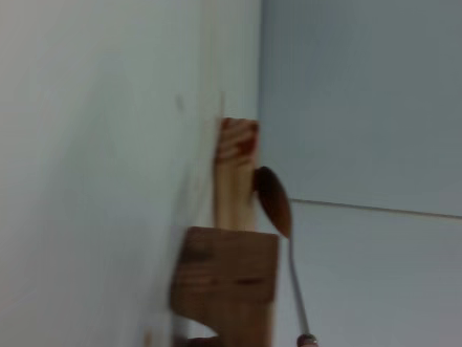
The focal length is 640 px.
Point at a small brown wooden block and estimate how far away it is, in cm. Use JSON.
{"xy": [223, 288], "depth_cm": 17.9}
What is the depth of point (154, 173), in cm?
15.4
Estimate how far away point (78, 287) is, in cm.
10.6
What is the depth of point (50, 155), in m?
0.09
